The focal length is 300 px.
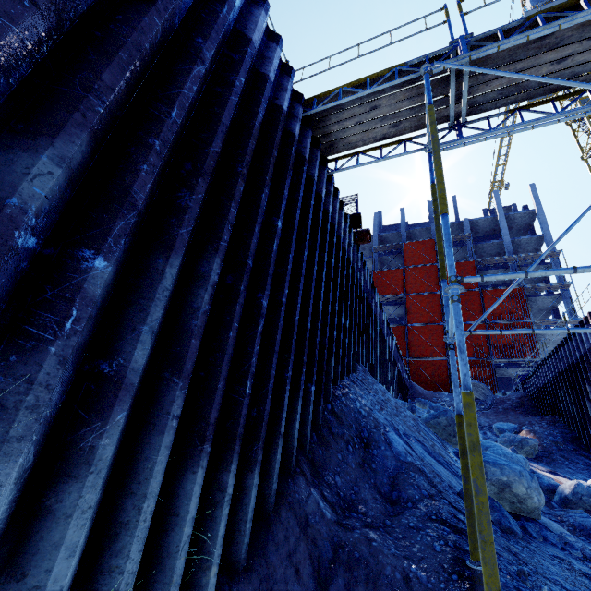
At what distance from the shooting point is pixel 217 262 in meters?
3.03

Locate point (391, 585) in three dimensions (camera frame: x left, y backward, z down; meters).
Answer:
(-1.00, -3.07, 3.02)

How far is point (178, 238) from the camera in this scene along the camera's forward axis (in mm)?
2574

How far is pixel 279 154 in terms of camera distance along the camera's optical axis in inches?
194

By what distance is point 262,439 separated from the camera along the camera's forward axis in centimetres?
355

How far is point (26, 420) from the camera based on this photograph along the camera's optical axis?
1528mm

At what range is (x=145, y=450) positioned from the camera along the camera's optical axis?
2207 mm

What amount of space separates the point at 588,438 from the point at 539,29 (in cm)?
1597

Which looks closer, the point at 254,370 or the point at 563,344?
the point at 254,370

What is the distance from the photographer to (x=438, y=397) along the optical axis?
77.0 feet

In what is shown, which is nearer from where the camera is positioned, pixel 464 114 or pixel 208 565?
pixel 208 565

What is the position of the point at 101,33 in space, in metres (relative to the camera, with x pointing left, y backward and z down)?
(1.43, -2.18, -1.93)

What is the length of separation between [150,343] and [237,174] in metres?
2.28

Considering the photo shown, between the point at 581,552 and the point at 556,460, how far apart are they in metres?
10.1

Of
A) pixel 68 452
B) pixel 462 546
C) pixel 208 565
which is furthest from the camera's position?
pixel 462 546

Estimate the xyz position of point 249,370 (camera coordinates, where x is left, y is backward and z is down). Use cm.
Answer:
(53, -342, 87)

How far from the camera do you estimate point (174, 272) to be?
2.51 metres

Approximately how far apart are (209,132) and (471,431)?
3.74 meters

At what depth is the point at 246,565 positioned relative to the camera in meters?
3.06

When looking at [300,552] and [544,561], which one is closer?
[300,552]

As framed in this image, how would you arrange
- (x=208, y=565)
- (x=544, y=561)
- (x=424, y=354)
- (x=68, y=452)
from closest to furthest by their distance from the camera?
(x=68, y=452) < (x=208, y=565) < (x=544, y=561) < (x=424, y=354)

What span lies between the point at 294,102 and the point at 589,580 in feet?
27.6

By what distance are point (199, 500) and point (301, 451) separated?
219cm
